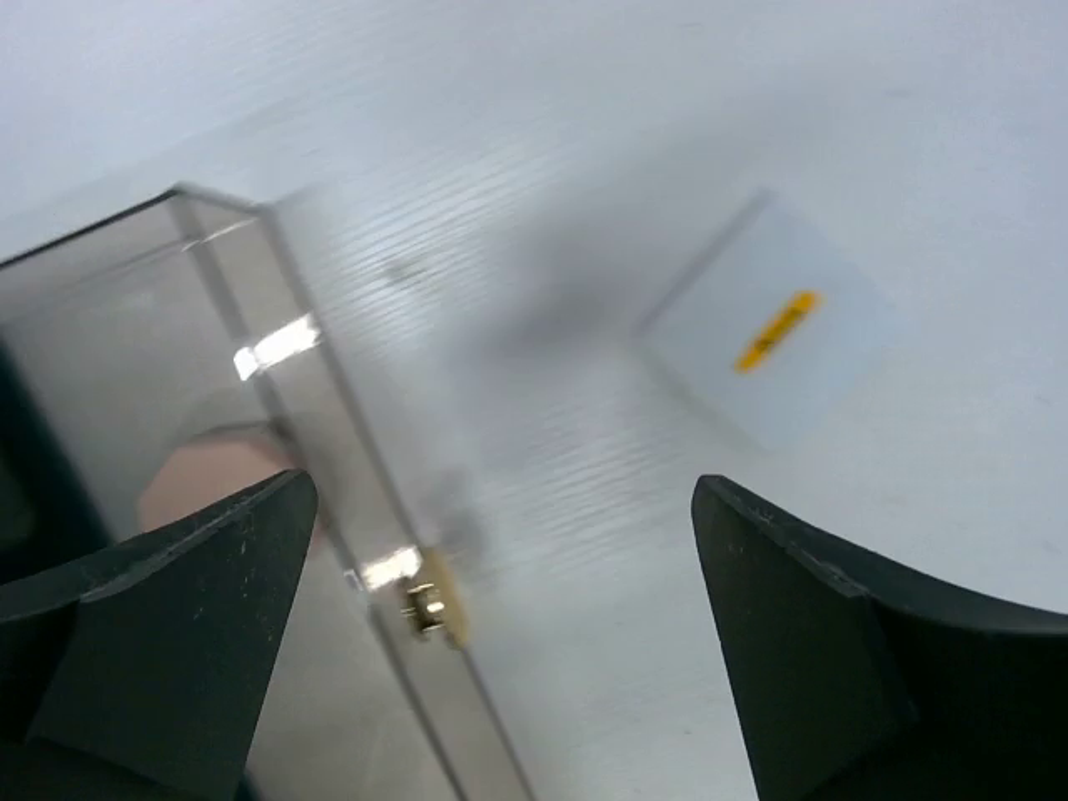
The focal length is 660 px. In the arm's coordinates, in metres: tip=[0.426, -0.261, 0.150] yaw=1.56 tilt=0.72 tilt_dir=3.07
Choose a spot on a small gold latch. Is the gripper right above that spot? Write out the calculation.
Small gold latch: pixel (433, 606)
Spot straight below the gripper: (498, 401)
Gap right in the picture ≈ -0.027 m
Gap up in the picture ≈ -0.082 m
Picture right, in the arm's axes = (cos(yaw), sin(yaw)) = (cos(1.56), sin(1.56)) = (0.011, 1.000)
Picture up, in the arm's axes = (-sin(yaw), cos(yaw)) = (-1.000, 0.011)
Move = gap right · picture right + gap up · picture up = -0.027 · (0.011, 1.000) + (-0.082) · (-1.000, 0.011) = (0.082, -0.028) m
Target = tip + move = (0.426, -0.261) + (0.082, -0.028) = (0.508, -0.289) m
Distance to move = √(0.082² + (-0.028)²) = 0.087 m
Lined up (within 0.02 m)? 0.087 ≥ 0.02, so no
